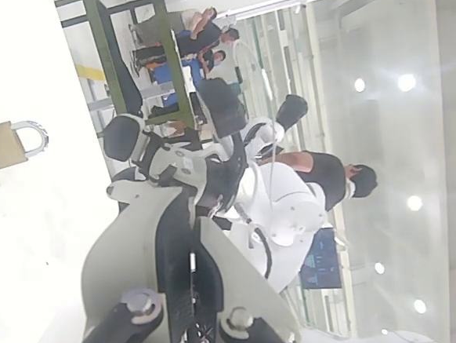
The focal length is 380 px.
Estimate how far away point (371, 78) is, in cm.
454.7
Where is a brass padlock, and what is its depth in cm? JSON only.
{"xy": [1, 141], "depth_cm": 38.2}
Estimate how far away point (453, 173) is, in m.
3.85
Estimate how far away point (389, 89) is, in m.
4.34
